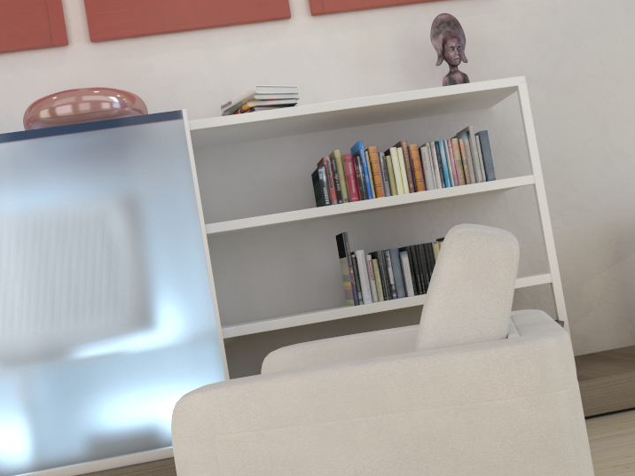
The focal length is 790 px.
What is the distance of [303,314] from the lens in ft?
11.7

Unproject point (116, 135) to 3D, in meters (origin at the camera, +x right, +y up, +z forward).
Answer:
(-0.82, 0.42, 3.20)

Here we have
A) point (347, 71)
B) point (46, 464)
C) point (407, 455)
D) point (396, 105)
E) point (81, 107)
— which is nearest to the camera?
point (407, 455)

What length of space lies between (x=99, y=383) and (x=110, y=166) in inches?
34.5

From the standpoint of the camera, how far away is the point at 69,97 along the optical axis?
3.26 meters

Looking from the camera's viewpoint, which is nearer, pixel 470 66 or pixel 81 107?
pixel 81 107

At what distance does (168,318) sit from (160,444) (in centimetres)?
51

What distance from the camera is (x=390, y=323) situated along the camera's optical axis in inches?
157

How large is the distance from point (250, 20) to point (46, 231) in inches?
61.1

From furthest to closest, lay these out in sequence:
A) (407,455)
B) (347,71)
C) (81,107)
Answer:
(347,71) → (81,107) → (407,455)

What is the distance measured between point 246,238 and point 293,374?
2207 millimetres

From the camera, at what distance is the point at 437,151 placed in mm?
3692

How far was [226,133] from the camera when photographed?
3665 mm

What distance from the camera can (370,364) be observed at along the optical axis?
172 centimetres

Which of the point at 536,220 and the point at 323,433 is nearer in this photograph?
the point at 323,433

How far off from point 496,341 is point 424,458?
30 cm

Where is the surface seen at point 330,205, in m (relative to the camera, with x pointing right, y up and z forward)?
(0.06, 0.15, 3.57)

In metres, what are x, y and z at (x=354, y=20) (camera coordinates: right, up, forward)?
(0.19, 1.12, 4.09)

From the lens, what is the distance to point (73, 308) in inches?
123

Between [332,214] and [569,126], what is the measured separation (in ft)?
5.00

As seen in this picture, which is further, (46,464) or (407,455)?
(46,464)

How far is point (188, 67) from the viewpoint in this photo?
394 cm

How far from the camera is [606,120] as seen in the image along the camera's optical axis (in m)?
4.25
